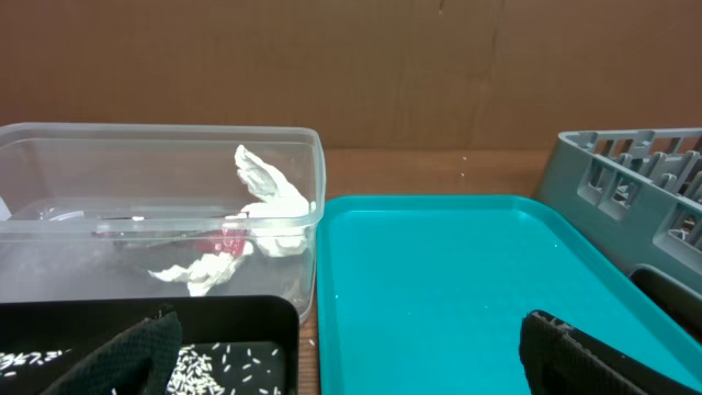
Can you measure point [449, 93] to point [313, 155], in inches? The distance is about 13.7 inches.
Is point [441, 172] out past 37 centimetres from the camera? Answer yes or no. Yes.
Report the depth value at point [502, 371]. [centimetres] 26.8 centimetres.
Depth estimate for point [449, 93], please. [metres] The camera is 0.599 metres from point [449, 93].
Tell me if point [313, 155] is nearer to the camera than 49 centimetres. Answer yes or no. Yes.
